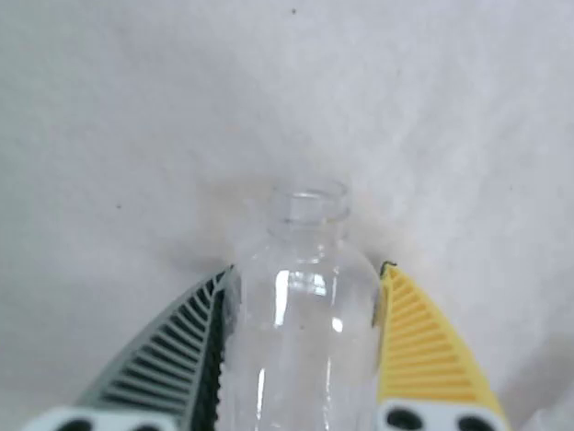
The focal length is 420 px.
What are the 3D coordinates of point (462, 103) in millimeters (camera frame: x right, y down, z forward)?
(46, -29, 111)

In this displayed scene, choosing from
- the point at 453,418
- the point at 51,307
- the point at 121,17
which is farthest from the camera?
the point at 51,307

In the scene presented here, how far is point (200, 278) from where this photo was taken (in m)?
0.13

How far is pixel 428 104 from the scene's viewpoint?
111 millimetres

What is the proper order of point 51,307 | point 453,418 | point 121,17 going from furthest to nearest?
point 51,307 > point 121,17 > point 453,418

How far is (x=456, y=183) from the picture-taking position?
12.1 cm

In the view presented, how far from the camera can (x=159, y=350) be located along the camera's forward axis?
90 millimetres

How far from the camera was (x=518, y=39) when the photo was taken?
0.10 metres

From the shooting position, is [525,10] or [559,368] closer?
[525,10]

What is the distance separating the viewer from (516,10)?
0.330ft

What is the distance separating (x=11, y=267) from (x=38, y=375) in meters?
0.05

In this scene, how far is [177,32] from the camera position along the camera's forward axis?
103 millimetres

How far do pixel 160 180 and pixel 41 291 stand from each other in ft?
0.19

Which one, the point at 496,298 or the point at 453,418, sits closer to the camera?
the point at 453,418

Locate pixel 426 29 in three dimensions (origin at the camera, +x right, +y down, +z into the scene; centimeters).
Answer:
(3.4, -4.6, 10.4)

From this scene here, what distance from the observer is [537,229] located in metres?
0.13

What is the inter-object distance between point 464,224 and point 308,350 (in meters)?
0.06

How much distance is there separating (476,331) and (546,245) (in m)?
0.04

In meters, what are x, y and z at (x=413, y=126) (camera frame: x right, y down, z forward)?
(0.034, -0.024, 0.114)

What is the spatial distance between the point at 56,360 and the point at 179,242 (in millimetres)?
69

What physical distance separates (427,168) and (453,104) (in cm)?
1.8

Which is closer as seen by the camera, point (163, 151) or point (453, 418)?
point (453, 418)

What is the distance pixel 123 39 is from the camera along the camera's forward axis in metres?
0.10
